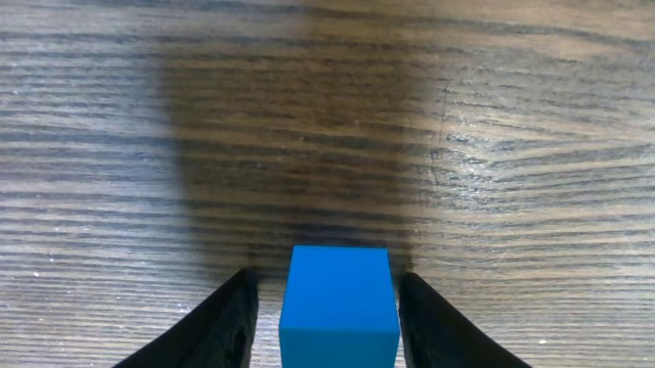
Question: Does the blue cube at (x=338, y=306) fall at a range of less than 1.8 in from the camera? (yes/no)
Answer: No

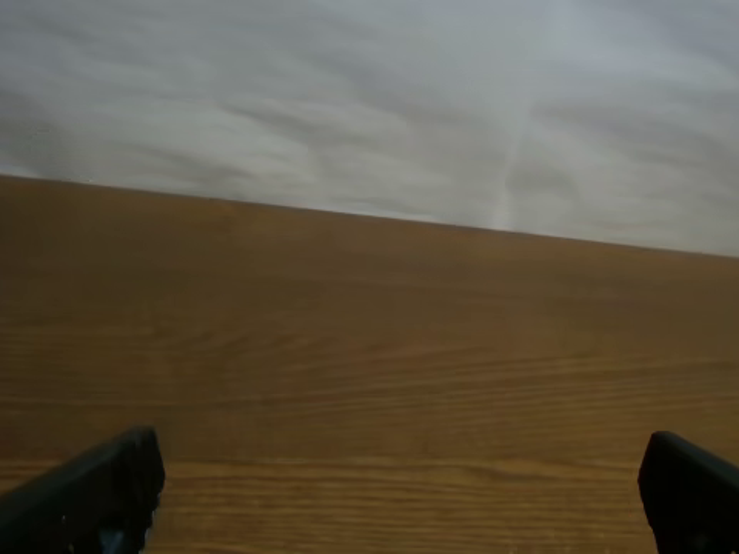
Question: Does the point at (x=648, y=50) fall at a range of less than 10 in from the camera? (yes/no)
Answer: No

